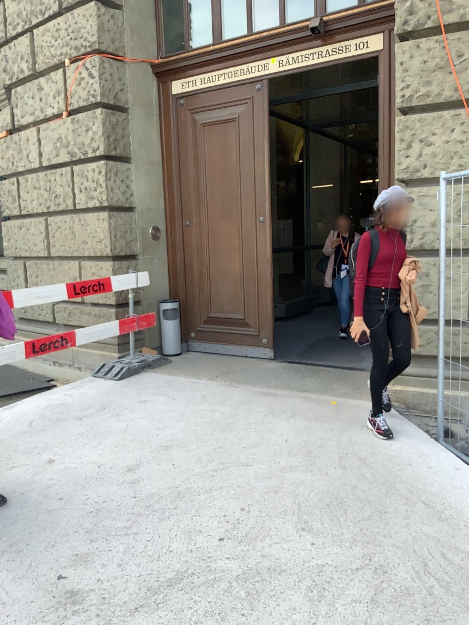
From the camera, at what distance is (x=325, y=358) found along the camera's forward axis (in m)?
4.98

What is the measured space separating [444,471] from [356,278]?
4.22ft

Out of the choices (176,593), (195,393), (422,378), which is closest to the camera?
(176,593)

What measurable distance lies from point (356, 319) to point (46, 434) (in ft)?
7.62

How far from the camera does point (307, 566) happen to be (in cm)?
225

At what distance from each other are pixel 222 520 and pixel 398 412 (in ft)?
5.87

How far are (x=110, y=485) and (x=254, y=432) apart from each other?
3.56 ft

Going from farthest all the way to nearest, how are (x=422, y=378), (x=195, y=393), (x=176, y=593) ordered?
1. (x=195, y=393)
2. (x=422, y=378)
3. (x=176, y=593)

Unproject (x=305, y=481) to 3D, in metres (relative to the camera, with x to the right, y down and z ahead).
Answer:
(0.40, 0.96, 2.97)

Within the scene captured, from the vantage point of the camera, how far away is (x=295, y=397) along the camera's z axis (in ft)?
14.0

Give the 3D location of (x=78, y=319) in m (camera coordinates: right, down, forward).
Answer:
(-1.50, 0.09, 4.98)

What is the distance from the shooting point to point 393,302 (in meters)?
3.47

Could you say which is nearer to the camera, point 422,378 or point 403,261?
point 403,261

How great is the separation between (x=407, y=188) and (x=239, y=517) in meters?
2.55

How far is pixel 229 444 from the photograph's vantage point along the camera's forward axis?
348 centimetres

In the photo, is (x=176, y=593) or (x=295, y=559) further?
(x=295, y=559)

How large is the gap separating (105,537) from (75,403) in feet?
6.48

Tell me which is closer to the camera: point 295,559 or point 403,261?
point 295,559

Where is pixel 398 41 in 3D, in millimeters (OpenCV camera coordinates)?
(1149, -1901, 3699)

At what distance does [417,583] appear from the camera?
6.98 feet

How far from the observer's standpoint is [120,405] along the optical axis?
14.0 ft

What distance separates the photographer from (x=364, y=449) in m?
3.32

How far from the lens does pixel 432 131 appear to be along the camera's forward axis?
3.70m
